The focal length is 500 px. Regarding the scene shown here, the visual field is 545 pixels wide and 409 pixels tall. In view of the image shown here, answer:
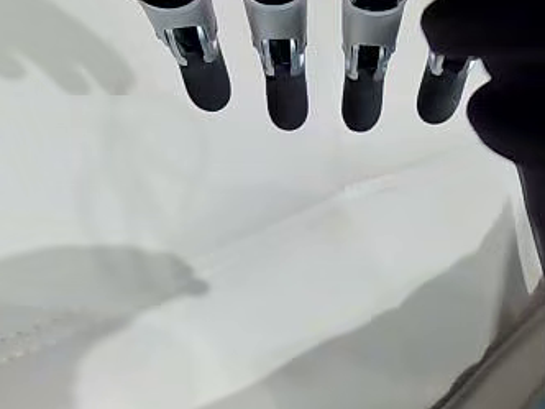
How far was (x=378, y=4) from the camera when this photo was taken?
0.126m

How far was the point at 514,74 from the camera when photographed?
60mm

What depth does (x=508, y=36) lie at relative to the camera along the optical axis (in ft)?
0.184

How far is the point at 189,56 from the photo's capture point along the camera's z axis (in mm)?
150

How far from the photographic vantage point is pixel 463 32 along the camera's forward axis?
6.1 cm

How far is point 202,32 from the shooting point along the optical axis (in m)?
0.144
